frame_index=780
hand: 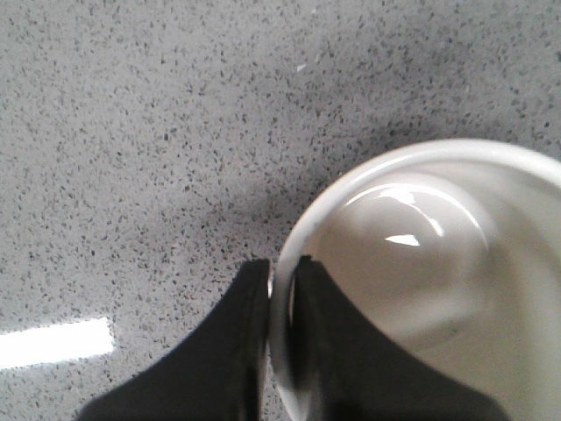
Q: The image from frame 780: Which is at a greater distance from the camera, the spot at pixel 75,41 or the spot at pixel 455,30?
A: the spot at pixel 75,41
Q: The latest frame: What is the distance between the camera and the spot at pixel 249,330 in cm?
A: approximately 8.2 centimetres
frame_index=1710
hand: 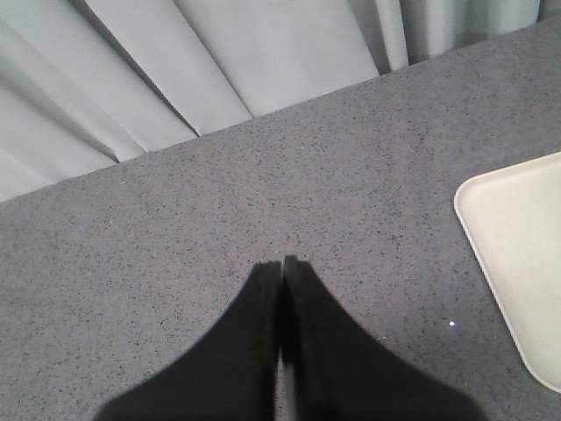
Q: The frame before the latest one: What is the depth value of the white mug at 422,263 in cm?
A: approximately 18.7 centimetres
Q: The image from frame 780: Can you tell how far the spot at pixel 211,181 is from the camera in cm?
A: approximately 21.6 centimetres
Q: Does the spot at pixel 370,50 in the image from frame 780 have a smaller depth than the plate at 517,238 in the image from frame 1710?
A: yes
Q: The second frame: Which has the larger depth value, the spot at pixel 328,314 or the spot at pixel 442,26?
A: the spot at pixel 442,26
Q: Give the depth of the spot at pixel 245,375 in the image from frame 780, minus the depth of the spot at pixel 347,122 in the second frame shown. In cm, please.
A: -51.4 centimetres
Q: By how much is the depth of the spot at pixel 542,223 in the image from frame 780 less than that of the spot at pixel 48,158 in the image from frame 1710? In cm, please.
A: 51.8 centimetres
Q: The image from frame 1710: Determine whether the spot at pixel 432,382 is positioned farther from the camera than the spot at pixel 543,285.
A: no
